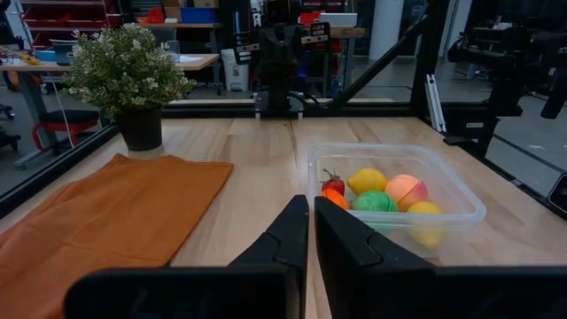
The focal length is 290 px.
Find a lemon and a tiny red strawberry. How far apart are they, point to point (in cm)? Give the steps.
Lemon: pixel (368, 180), depth ≈ 37.8 cm
Tiny red strawberry: pixel (335, 184), depth ≈ 36.7 cm
Difference across the image ≈ 4.7 cm
Depth difference = 37.8 − 36.7 = 1.1 cm
Straight-line distance = √(difference across the image² + depth difference²) = √(4.7² + 1.1²) = 4.8 cm
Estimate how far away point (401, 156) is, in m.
0.397
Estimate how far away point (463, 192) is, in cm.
29.9
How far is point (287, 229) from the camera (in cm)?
7.7
